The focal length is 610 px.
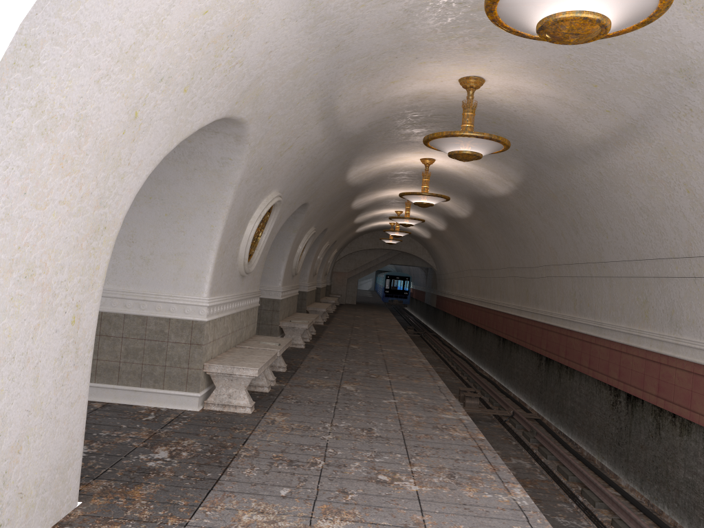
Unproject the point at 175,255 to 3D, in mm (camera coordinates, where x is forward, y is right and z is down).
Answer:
(6630, -1918, -93)

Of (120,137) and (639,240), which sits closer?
(120,137)

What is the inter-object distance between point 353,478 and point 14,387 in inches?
108

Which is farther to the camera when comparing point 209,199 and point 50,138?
point 209,199

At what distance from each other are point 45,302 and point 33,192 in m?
0.65

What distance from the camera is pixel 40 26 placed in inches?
94.7

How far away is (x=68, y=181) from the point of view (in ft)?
10.3

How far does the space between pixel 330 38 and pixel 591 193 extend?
5357 mm

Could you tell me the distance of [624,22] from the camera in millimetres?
3417

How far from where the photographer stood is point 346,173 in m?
11.4

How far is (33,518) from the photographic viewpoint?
3.33 metres

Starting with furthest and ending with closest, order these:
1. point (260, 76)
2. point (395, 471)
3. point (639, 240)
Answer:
1. point (639, 240)
2. point (395, 471)
3. point (260, 76)

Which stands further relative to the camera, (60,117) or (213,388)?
(213,388)

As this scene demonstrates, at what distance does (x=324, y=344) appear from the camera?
13640 mm

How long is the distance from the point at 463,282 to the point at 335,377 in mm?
14795

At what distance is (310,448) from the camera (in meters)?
5.59

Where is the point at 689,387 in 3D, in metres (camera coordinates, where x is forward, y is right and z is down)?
(7.14, 3.96, 1.44)

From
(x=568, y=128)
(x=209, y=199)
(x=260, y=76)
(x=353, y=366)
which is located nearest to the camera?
(x=260, y=76)

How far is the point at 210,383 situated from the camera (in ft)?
23.3

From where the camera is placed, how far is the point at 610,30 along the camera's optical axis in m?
3.50

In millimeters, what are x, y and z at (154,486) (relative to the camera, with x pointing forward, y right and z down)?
(4322, -1401, 1577)

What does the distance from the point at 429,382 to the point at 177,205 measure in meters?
5.23

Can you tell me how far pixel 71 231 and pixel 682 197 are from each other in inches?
244
